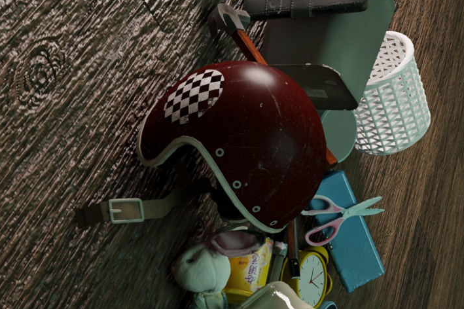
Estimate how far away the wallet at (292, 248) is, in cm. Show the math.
Edge pixels: (290, 221), (294, 278)
Physical size ≈ 10.0 cm
Apparent size = √((294 - 290)² + (278 - 221)²) = 57 px
Focal length ≈ 600 px
Distance = focal length × physical size / apparent size = 600 × 10.0 / 57 = 105.3 cm
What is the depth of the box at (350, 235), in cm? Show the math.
Edge pixels: (324, 176), (366, 283)
Physical size ≈ 23.2 cm
Apparent size = √((366 - 324)² + (283 - 176)²) = 115 px
Distance = focal length × physical size / apparent size = 600 × 23.2 / 115 = 121.0 cm
